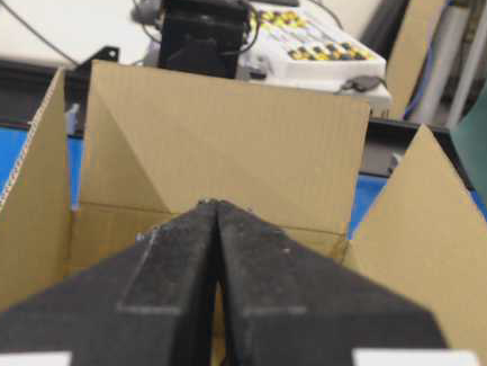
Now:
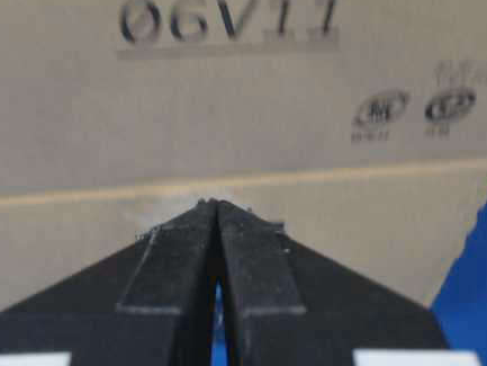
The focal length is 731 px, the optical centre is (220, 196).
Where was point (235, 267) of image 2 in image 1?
on the gripper
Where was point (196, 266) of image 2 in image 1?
on the gripper
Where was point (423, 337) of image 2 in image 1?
on the gripper
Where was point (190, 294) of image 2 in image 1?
on the gripper
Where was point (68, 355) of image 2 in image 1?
on the gripper
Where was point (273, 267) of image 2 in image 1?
on the gripper
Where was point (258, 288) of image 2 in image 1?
on the gripper
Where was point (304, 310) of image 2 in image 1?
on the gripper
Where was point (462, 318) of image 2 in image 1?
out of view
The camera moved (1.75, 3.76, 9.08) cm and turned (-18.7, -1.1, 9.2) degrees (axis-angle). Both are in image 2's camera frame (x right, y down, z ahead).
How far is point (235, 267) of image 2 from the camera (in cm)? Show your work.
In image 1: it moves with the camera, so can't triangulate
Depth: about 11.7 cm
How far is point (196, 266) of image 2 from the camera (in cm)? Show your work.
In image 1: it moves with the camera, so can't triangulate
Depth: about 11.8 cm
